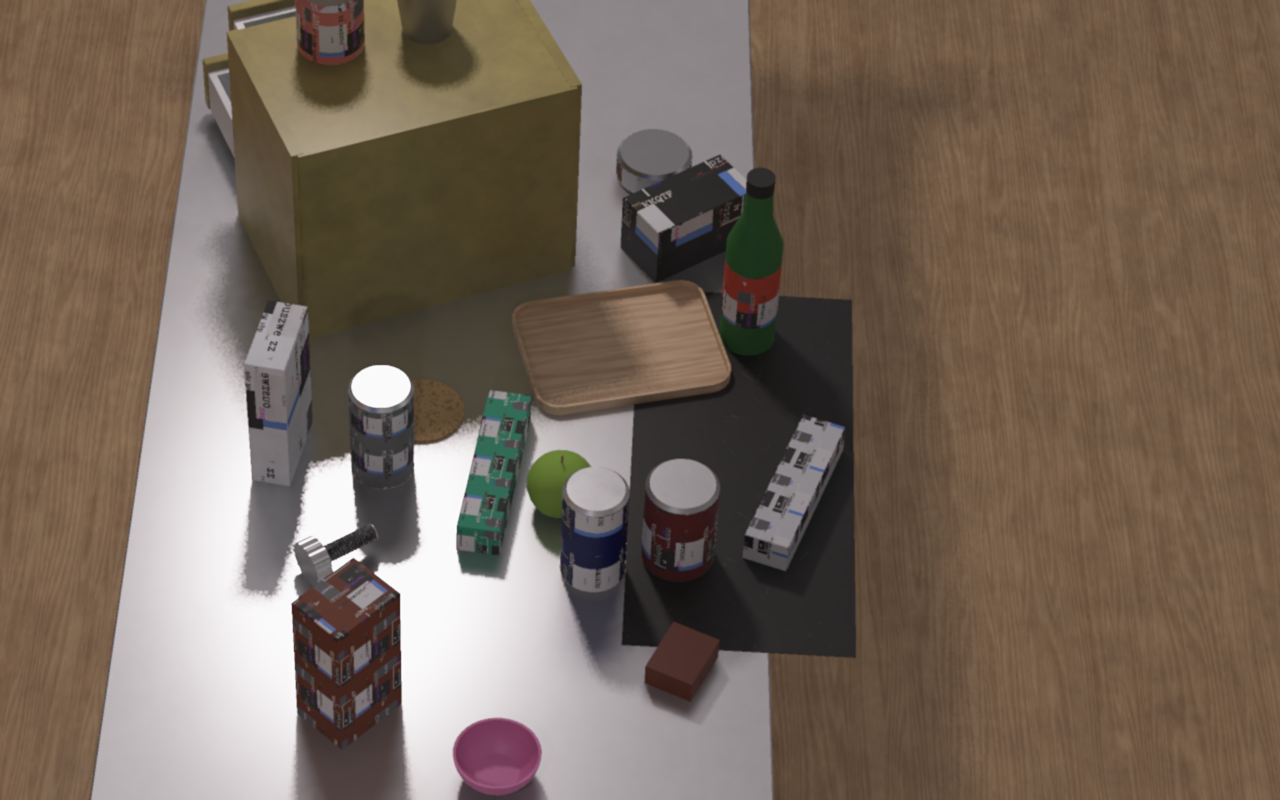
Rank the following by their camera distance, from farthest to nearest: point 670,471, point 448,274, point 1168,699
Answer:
point 1168,699 > point 448,274 > point 670,471

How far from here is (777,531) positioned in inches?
132.29

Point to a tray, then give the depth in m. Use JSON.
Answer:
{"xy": [620, 347], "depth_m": 3.578}

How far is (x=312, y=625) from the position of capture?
10.153ft

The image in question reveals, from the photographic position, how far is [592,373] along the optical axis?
139.73 inches

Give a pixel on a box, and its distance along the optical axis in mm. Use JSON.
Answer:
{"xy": [682, 218], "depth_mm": 3615}

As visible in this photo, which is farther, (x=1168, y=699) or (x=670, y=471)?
(x=1168, y=699)

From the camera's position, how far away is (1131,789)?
4.067 m

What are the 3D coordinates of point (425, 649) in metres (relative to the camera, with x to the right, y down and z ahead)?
(-0.211, 0.245, 3.283)

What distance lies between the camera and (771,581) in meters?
3.362

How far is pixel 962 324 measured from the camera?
461.2 cm

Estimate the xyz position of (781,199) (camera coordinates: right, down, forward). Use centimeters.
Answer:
(20.2, -28.7, 477.3)

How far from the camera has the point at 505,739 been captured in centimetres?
319.3

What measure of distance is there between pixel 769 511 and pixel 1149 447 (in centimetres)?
121.9

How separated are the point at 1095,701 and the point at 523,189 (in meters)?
1.102

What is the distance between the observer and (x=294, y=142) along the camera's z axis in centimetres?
339.6

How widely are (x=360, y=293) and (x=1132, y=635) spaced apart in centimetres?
121.9

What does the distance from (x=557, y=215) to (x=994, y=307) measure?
47.13 inches

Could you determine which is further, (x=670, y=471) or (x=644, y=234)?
(x=644, y=234)
